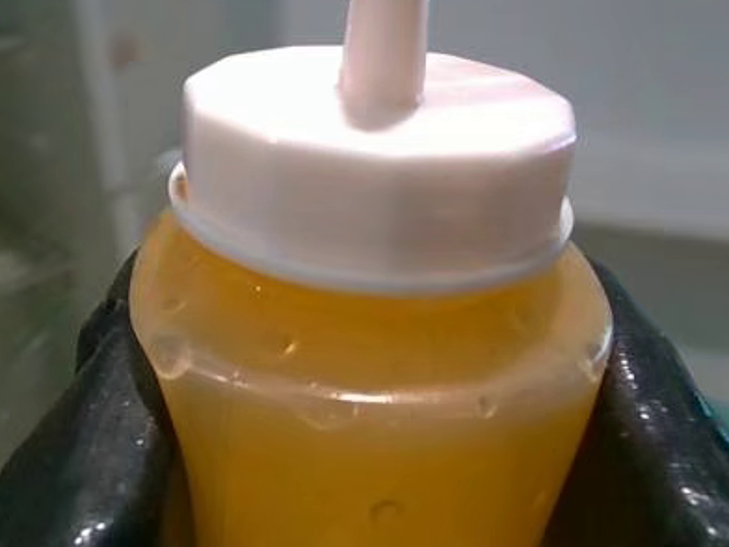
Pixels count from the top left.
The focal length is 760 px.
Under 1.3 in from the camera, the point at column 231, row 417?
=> No.
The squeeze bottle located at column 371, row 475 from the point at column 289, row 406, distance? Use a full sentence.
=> The distance separating the squeeze bottle located at column 371, row 475 and the point at column 289, row 406 is roughly 0.3 in.
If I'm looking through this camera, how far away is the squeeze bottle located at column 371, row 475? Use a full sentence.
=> The squeeze bottle located at column 371, row 475 is at a depth of 2.3 in.
